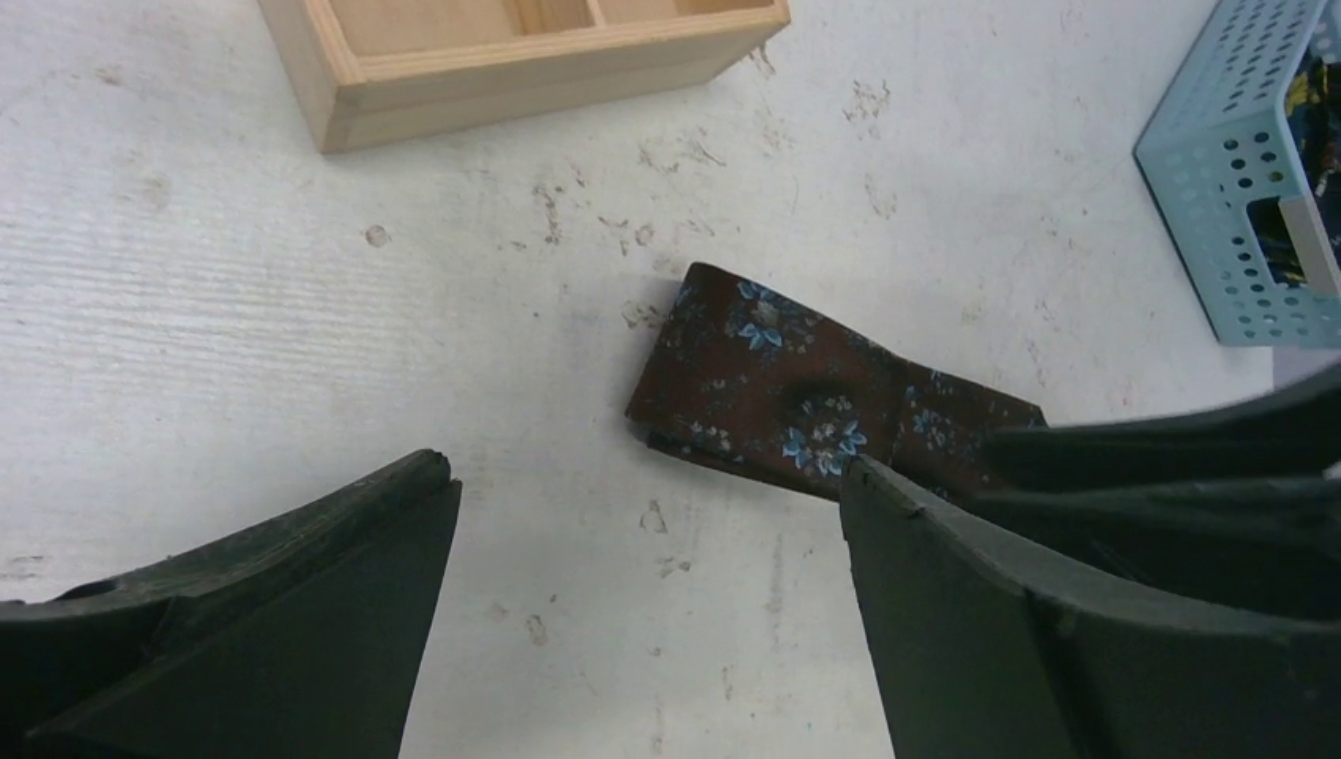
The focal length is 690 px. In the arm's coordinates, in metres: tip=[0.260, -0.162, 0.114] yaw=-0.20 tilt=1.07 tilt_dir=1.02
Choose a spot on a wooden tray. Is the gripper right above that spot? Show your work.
Wooden tray: at (407, 67)
Spot straight below the gripper: (493, 457)
Gap right in the image ≈ -0.045 m
Gap up in the image ≈ 0.100 m
Image right, in the arm's axes = (cos(yaw), sin(yaw)) = (cos(-0.20), sin(-0.20)) = (0.980, -0.199)
Image up, in the arm's axes = (-sin(yaw), cos(yaw)) = (0.199, 0.980)
Move = gap right · image right + gap up · image up = -0.045 · (0.980, -0.199) + 0.100 · (0.199, 0.980) = (-0.024, 0.107) m
Goal = tip + move = (0.260, -0.162) + (-0.024, 0.107) = (0.236, -0.055) m
Distance to move = √((-0.024)² + 0.107²) = 0.110 m
Lined up (within 0.02 m)? 0.110 ≥ 0.02, so no
